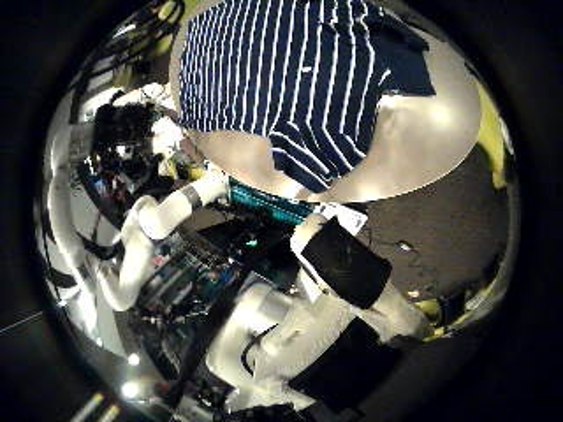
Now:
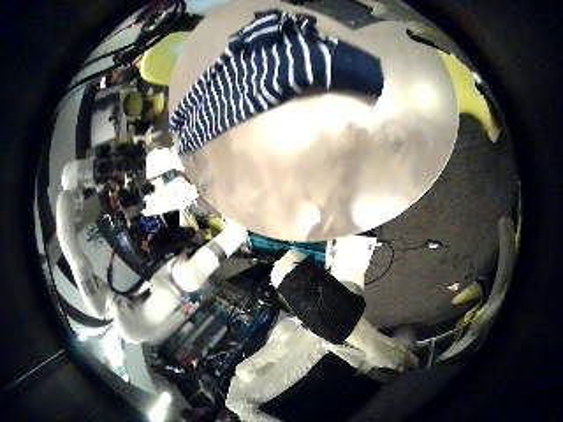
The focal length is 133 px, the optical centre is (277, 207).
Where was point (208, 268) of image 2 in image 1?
[180, 214]
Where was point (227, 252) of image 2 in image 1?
[203, 200]
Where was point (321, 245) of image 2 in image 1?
[306, 209]
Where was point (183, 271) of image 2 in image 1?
[151, 214]
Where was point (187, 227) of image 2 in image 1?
[165, 175]
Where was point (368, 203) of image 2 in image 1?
[377, 171]
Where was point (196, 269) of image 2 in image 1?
[165, 214]
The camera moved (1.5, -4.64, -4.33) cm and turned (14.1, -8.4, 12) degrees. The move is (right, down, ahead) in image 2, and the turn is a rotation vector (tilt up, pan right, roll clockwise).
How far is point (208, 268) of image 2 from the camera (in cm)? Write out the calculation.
Same point in image 1: (180, 214)
Lens distortion: too large to triangulate
Depth ≈ 40.4 cm
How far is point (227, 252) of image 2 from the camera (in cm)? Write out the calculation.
Same point in image 1: (203, 200)
Lens distortion: small
With the camera's turn undone = (203, 200) rotated by (-14.1, 8.4, -12) degrees = (228, 245)
Parallax in y = 245 - 252 = -7 px, too small to triangulate
Depth ≈ 48.5 cm
